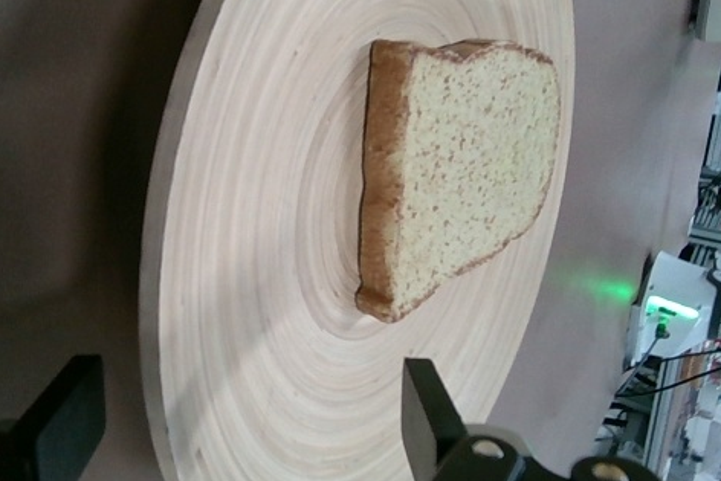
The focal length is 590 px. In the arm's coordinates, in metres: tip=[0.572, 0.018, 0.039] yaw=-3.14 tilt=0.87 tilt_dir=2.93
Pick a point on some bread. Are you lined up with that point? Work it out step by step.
Bread: pixel (462, 116)
Going straight down, the gripper lands at: (218, 381)
Error right in the image ≈ 0.140 m
Error up in the image ≈ 0.062 m
Image right, in the arm's axes = (cos(yaw), sin(yaw)) = (cos(-3.14), sin(-3.14)) = (-1.000, -0.002)
Image up, in the arm's axes = (-sin(yaw), cos(yaw)) = (0.002, -1.000)
Move = error right * image right + error up * image up = 0.140 * (-1.000, -0.002) + 0.062 * (0.002, -1.000) = (-0.140, -0.062) m
Goal = tip + move = (0.572, 0.018) + (-0.140, -0.062) = (0.432, -0.044) m
Distance to move = sqrt((-0.140)^2 + (-0.062)^2) = 0.153 m
Lined up (within 0.02 m)? 0.153 >= 0.02, so no
